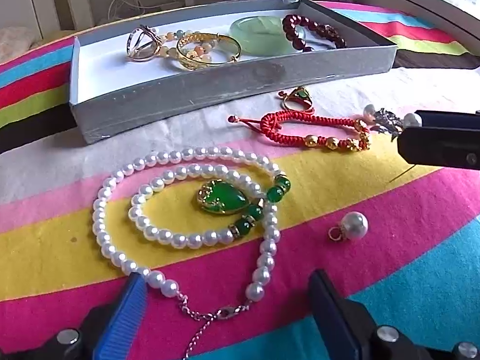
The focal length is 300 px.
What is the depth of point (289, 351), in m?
0.108
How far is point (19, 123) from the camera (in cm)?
21.4
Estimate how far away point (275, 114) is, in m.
0.187
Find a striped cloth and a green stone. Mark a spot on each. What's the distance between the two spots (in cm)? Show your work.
Striped cloth: pixel (5, 265), depth ≈ 13.1 cm
Green stone: pixel (219, 198), depth ≈ 15.0 cm
Offset in the image plane ≈ 12.7 cm
Depth offset = 15.0 − 13.1 = 1.9 cm
Distance = √(offset in the image plane² + depth offset²) = √(12.7² + 1.9²) = 12.8 cm
